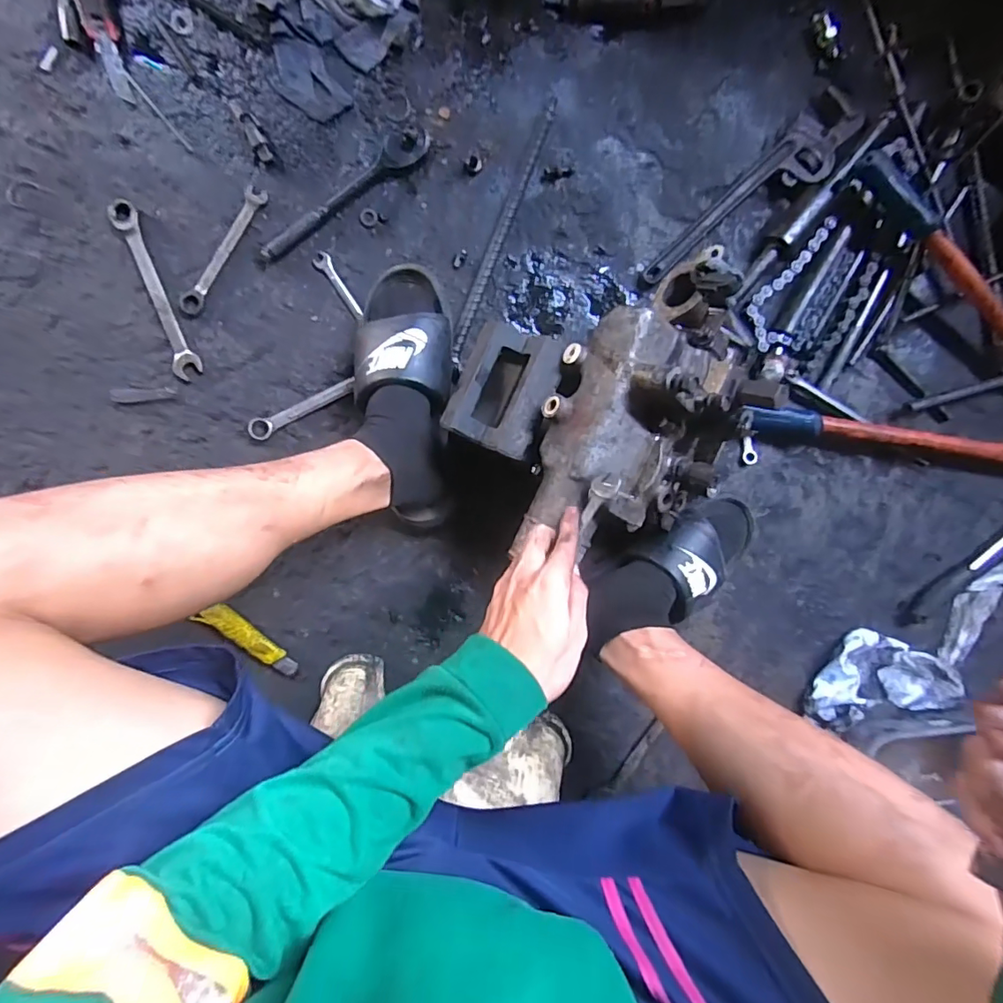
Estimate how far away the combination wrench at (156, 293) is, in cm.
63.7
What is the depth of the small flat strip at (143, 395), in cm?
63.5
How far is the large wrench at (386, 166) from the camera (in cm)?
63.2
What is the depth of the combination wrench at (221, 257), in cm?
63.8
